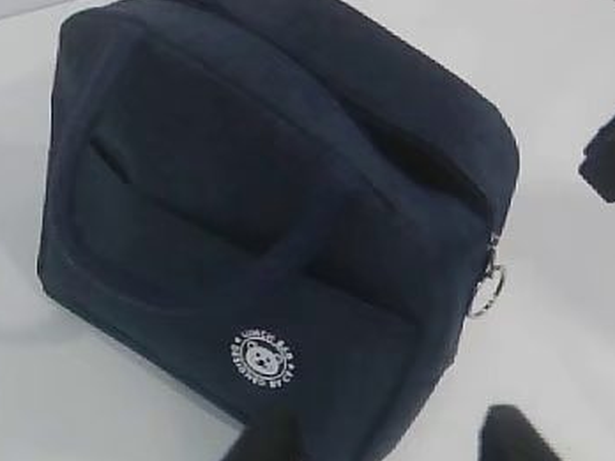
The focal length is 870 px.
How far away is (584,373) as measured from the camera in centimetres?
53.2

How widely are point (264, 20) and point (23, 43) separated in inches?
12.94

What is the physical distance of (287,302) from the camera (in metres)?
0.374

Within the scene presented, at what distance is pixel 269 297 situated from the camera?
37.8 cm

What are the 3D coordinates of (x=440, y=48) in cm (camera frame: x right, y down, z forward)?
(11.5, -15.7, 74.6)

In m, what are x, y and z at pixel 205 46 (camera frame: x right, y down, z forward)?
(-0.039, -0.072, 0.344)

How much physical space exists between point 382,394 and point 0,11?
438 mm

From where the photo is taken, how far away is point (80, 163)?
39.7cm

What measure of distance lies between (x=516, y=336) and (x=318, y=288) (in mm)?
226

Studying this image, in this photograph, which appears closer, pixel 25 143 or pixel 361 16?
pixel 361 16

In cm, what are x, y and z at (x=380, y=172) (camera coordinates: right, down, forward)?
(2.8, -2.3, 33.5)

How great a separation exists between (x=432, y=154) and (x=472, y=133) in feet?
0.098

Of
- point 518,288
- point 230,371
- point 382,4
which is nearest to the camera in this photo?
point 230,371

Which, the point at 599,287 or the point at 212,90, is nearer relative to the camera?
the point at 212,90

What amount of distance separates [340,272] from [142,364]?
0.177 metres

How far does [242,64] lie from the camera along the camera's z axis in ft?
1.121

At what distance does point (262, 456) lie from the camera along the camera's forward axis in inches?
3.96

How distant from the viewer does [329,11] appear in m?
0.394

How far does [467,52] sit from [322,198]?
17.95 inches

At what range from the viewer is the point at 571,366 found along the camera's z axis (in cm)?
53.5

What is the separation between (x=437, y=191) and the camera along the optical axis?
347 millimetres

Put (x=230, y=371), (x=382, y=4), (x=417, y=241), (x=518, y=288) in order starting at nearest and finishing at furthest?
(x=417, y=241)
(x=230, y=371)
(x=518, y=288)
(x=382, y=4)

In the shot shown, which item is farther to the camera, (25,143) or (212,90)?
(25,143)
